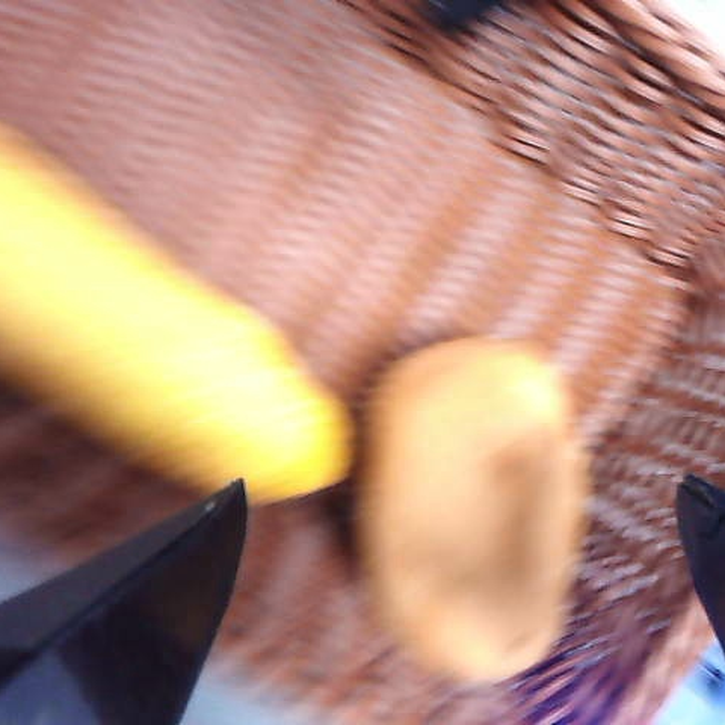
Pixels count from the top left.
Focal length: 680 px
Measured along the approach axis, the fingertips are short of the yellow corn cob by 6.2 centimetres.
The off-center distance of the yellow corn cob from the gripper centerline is 8.1 centimetres to the left.
